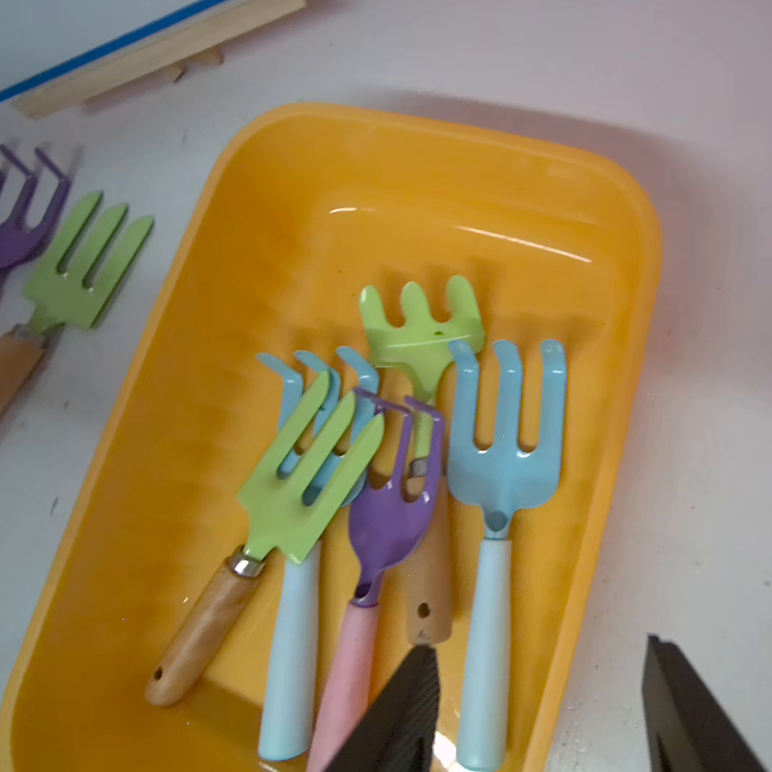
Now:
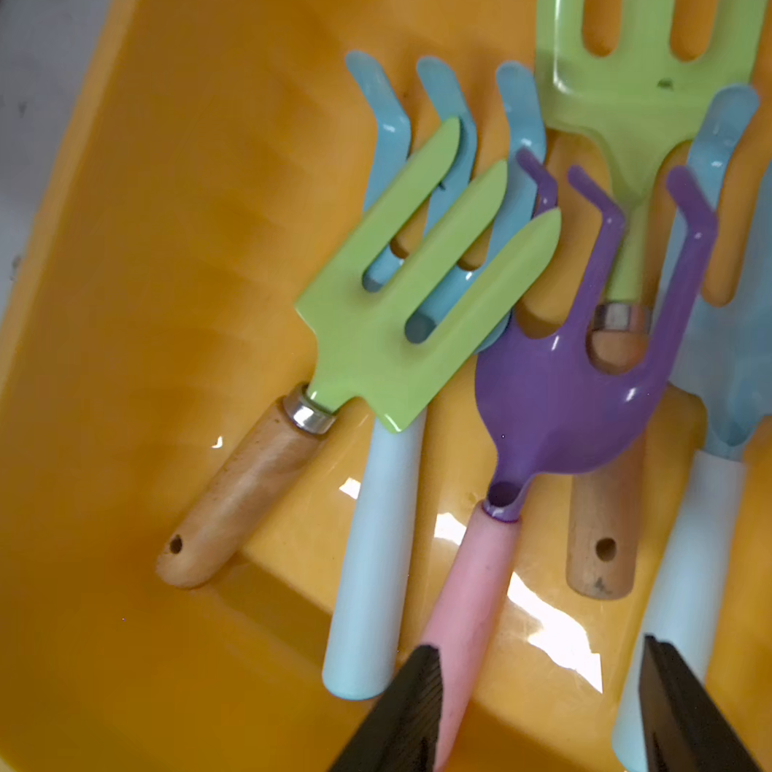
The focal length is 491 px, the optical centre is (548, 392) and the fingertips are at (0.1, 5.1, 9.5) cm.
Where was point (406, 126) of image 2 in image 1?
[299, 378]
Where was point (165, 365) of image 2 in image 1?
[156, 548]
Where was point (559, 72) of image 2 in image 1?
[378, 338]
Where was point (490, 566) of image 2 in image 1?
[358, 638]
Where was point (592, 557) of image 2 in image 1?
[417, 618]
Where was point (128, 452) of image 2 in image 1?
[130, 610]
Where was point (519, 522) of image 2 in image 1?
[377, 606]
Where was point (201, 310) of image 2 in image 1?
[178, 510]
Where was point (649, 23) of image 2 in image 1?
[418, 308]
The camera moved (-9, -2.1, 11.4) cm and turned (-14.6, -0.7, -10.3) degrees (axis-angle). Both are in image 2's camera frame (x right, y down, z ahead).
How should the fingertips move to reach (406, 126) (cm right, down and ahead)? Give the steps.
In image 1: (299, 378)
Lens distortion: small
Without the rotation = (299, 378) rotated by (14.6, 0.7, 10.3) degrees = (312, 203)
Shift in x = 312 - 406 = -94 px
Pixels from centre = 312 - 548 = -236 px
Depth = (focal length * move right - pixels from centre * move ahead) / shift = (491 * (-9) - (-236) * 11.4) / (-94) = (-4419 - (-2690.4)) / (-94) = -1728.6 / (-94) = 18.4 cm
Right of the camera ~ -5.3 cm
Down from the camera ~ -9.3 cm
From the fingertips = (right, down, depth) - fingertips = (-5.3, -9.3, 18.4) - (0.1, 5.1, 9.5) = (-5.4, -14.4, 8.9) cm
Would closing now pinch that exact spot? no
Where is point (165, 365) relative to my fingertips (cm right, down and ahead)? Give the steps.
In image 1: (156, 548)
Lens distortion: small, but non-square pixels can throw off triangulation
Estimated depth ~ 17.9 cm
Right of the camera = (x - centre x) * depth / focal length = (165 - 548) * 17.9 / 491 = -14.0 cm
Down from the camera = (y - centre y) * depth / focal length = (365 - 392) * 17.9 / 491 = -1.0 cm
From the fingertips = (right, down, depth) - fingertips = (-14.0, -1.0, 17.9) - (0.1, 5.1, 9.5) = (-14.1, -6.1, 8.4) cm
Would closing now pinch that exact spot? no
